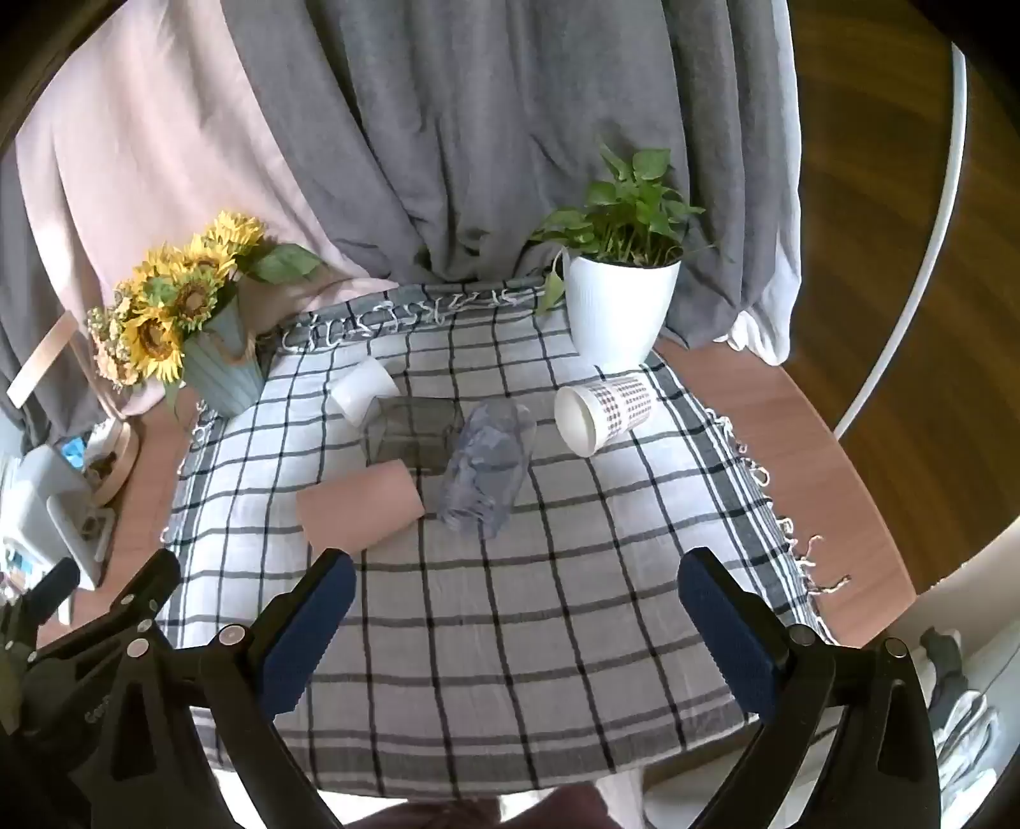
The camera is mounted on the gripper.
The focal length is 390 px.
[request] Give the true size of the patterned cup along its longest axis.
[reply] 107mm.
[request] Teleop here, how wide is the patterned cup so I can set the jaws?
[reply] 59mm.
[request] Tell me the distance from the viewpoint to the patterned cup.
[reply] 367mm.
